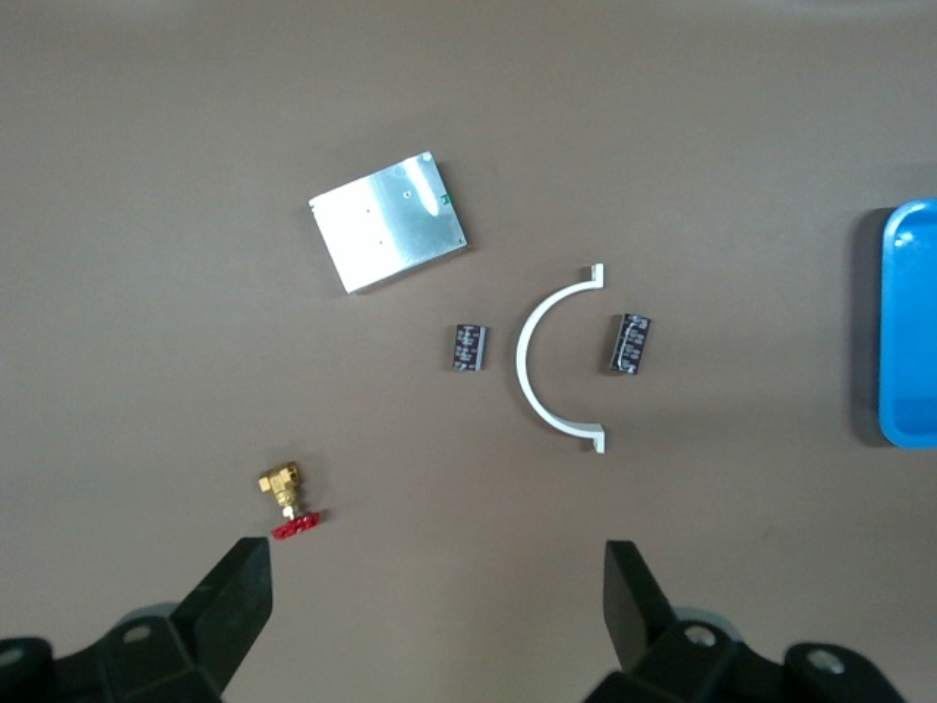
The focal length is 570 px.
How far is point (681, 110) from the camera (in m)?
0.597
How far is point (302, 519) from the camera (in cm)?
60.9
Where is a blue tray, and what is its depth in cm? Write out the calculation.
Position in the image: (909, 245)
Endpoints: (907, 202), (907, 447)
Size in pixels = 447 − 202 = 245 px
Real size ≈ 25.9 cm
Depth = focal length × real size / size in pixels = 570 × 25.9 / 245 = 60.3 cm
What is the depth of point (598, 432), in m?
0.609
